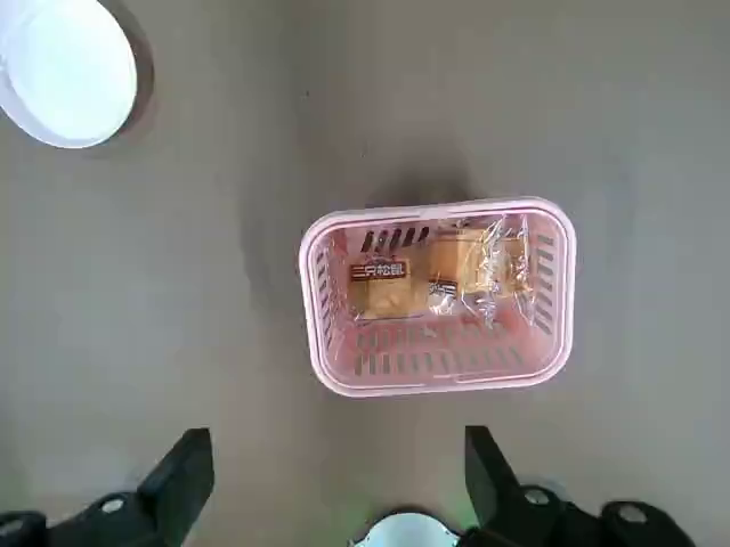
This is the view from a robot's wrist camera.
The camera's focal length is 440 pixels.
Prompt: lateral offset of the pink basket at (x=422, y=353) from the gripper fingers (m)? Roughly is fine.
Response: 0.08m right or so.

Prompt: Estimate the camera's range to the pink basket at (x=422, y=353). Use m. Roughly is fine.
Response: 0.54m from the camera.

